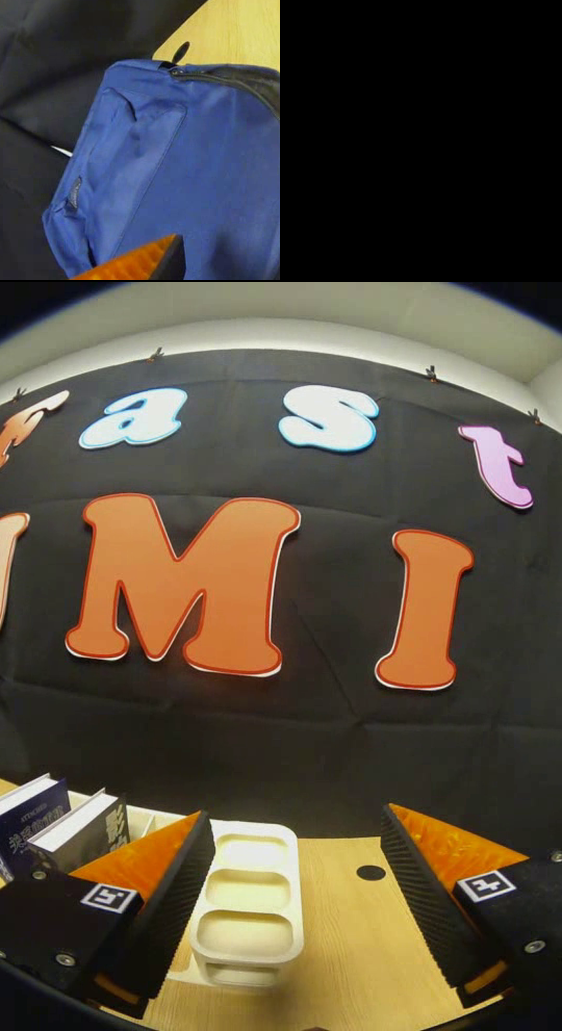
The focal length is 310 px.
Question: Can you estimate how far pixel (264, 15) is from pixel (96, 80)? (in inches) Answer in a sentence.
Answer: The vector from pixel (96, 80) to pixel (264, 15) has a length of 20.3 in.

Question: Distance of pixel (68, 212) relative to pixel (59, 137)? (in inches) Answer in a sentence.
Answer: A straight line from pixel (59, 137) to pixel (68, 212) would be 22.6 in long.

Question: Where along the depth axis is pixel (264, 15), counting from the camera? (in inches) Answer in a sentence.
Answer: The z-distance from the camera to pixel (264, 15) is 14.8 in.

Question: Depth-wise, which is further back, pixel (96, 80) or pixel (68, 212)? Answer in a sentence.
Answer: Of pixel (96, 80) and pixel (68, 212), the more distant from the viewpoint is pixel (96, 80).

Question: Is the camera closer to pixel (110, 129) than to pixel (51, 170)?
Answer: yes

